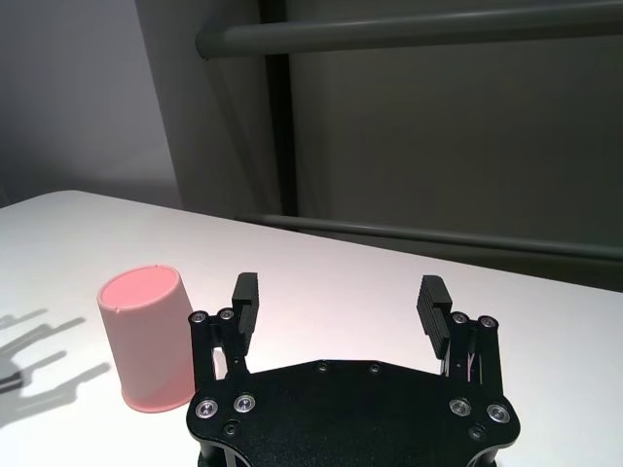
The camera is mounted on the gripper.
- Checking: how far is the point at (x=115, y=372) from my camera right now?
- 29.4 centimetres
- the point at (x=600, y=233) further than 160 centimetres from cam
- no
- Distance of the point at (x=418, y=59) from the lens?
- 75.7 centimetres
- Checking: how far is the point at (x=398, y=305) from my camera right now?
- 35.0 centimetres
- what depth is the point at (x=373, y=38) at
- 57.3 centimetres
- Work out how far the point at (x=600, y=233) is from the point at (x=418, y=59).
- 51.8 centimetres
